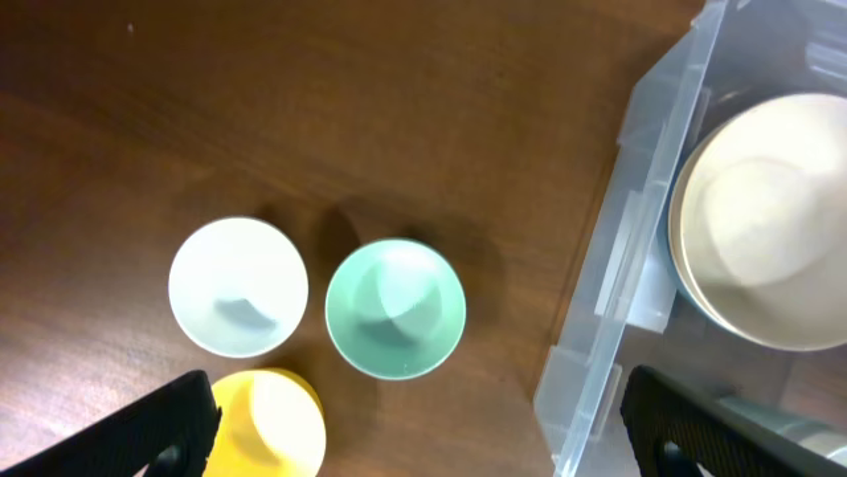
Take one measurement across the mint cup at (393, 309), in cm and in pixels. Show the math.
Physical size ≈ 12.2 cm
Opposite edges: (326, 309), (465, 309)
Size in the image = 465 - 326 = 139 px
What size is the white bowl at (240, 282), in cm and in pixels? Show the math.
Physical size ≈ 12.0 cm
Opposite edges: (238, 217), (238, 357)
Size in the image = 357 - 217 = 140 px
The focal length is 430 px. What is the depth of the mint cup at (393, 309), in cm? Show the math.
Depth = focal length × physical size / size in the image = 430 × 12.2 / 139 = 37.7 cm
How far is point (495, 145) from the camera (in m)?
0.416
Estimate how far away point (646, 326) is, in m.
0.417
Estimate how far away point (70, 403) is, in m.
0.412
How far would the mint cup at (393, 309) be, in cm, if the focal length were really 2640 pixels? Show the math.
Depth = focal length × physical size / size in the image = 2640 × 12.2 / 139 = 231.7 cm
